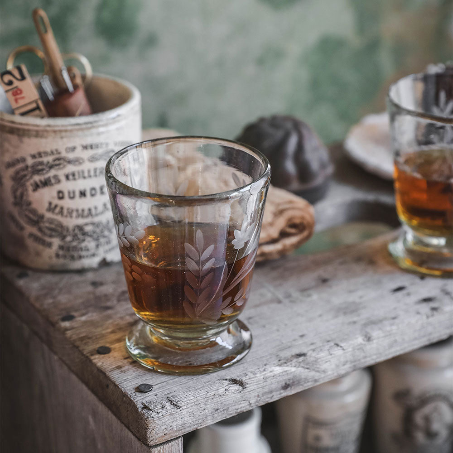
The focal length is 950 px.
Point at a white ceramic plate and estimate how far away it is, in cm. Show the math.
Pixel: (371, 145)
Edges: (365, 116), (380, 177)
Apparent size = √((380 − 365)² + (177 − 116)²) = 63 px
Actual size ≈ 4.9 cm
Distance = focal length × actual size / apparent size = 950 × 4.9 / 63 = 73.9 cm
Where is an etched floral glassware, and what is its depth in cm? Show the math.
Pixel: (189, 247)
Edges: (187, 137), (189, 372)
Apparent size = √((189 − 187)² + (372 − 137)²) = 235 px
Actual size ≈ 11.8 cm
Distance = focal length × actual size / apparent size = 950 × 11.8 / 235 = 47.7 cm
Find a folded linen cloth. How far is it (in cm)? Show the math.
Pixel: (276, 215)
Edges: (151, 128), (307, 240)
Apparent size = √((307 − 151)² + (240 − 128)²) = 192 px
Actual size ≈ 12.3 cm
Distance = focal length × actual size / apparent size = 950 × 12.3 / 192 = 60.9 cm
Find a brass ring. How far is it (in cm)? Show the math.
Pixel: (26, 50)
Edges: (7, 56), (44, 55)
Apparent size = √((44 − 7)² + (56 − 55)²) = 37 px
Actual size ≈ 2.2 cm
Distance = focal length × actual size / apparent size = 950 × 2.2 / 37 = 56.5 cm
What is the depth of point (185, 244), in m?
0.46
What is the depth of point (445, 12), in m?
0.97
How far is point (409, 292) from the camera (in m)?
0.56
